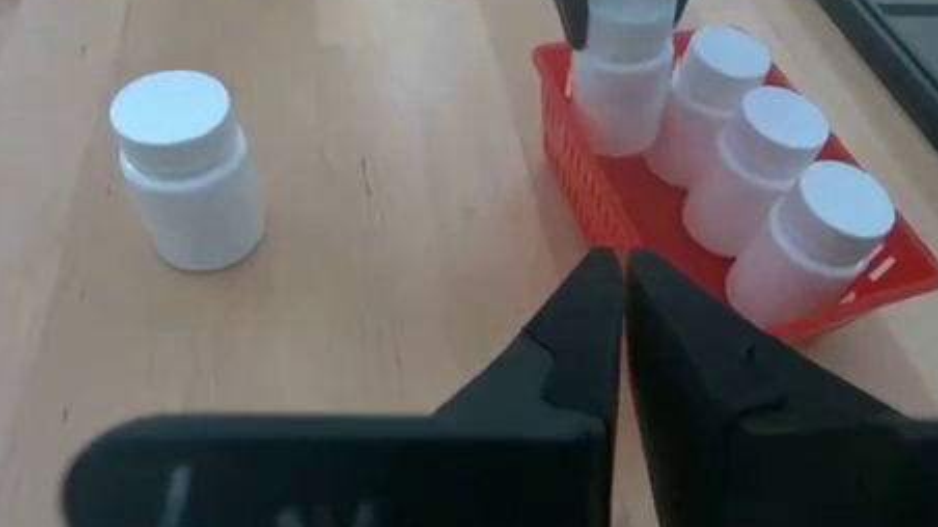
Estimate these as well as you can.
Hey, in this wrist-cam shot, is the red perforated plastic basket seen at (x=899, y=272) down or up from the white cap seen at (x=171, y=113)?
down
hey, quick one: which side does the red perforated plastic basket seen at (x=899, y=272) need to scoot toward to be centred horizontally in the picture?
left
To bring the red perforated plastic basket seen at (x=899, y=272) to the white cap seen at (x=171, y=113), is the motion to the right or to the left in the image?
left
